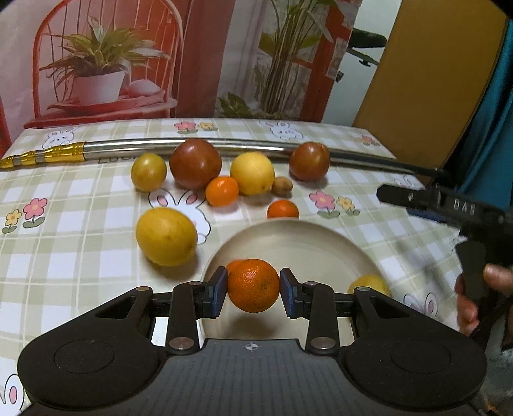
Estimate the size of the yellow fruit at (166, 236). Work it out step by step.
Actual span ≈ 4.9 cm
Endpoints: (166, 207), (166, 266)
Span in the image = 266 − 207 = 59 px
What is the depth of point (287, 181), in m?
0.302
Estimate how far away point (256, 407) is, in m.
0.038
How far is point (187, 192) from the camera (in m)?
0.282
